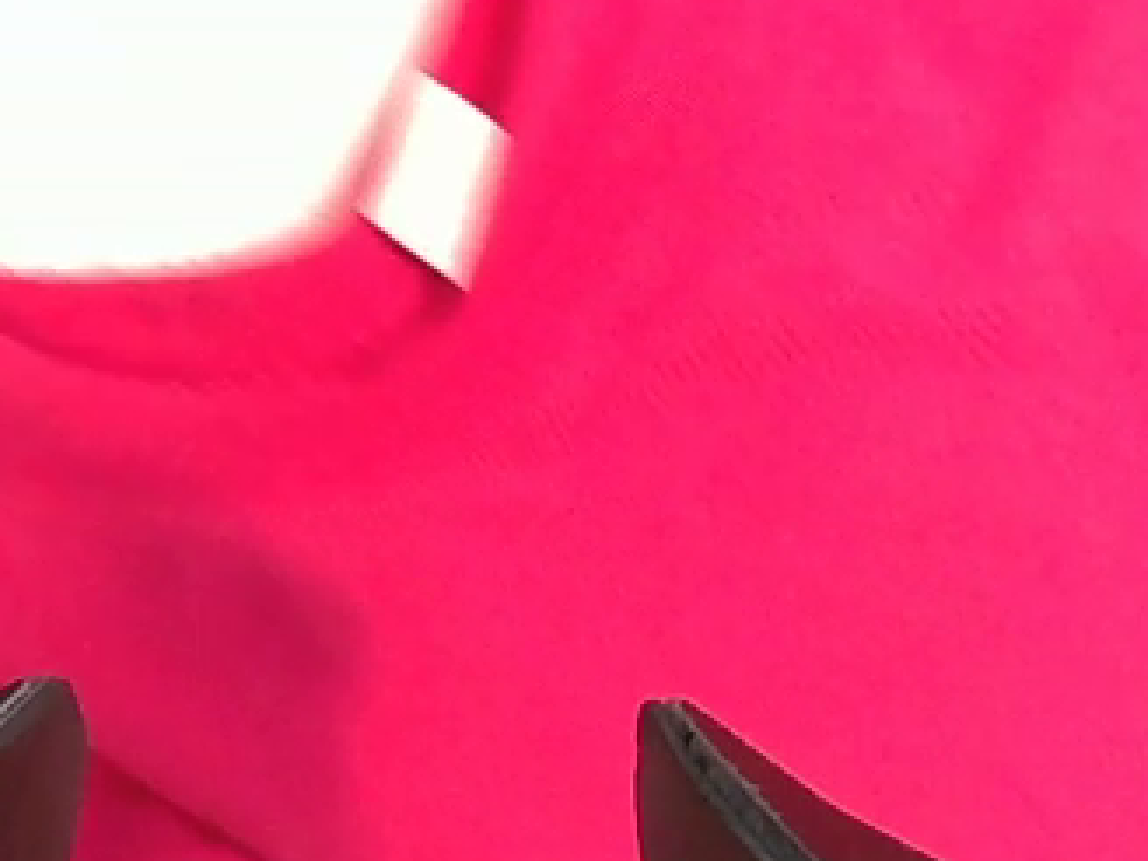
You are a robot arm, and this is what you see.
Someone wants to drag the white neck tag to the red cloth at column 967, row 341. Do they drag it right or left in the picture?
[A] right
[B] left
A

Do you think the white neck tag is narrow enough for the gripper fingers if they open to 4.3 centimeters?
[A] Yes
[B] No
A

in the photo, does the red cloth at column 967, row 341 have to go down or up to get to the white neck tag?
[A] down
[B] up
B

